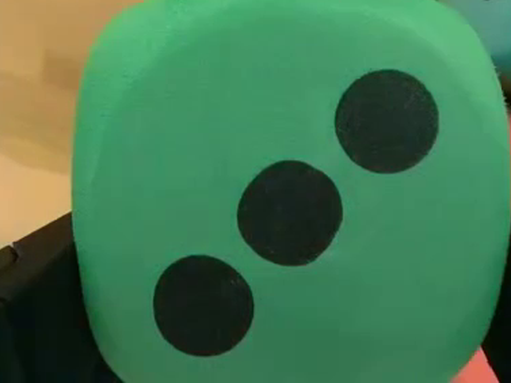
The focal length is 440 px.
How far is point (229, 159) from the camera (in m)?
0.072
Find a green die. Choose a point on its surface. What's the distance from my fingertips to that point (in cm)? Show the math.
Where the fingertips would meet: at (293, 211), depth ≈ 10.9 cm
Green die: at (293, 179), depth ≈ 7.3 cm
Ahead = object depth - fingertip depth = 7.3 - 10.9 = -3.6 cm
Right of the fingertips ≈ -0.4 cm
Down from the fingertips ≈ -1.1 cm
Distance = sqrt(ahead^2 + right^2 + down^2) = sqrt((-3.6)^2 + (-0.4)^2 + (-1.1)^2) = 3.8 cm
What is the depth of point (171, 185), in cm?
7.2
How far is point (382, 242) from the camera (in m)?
0.074
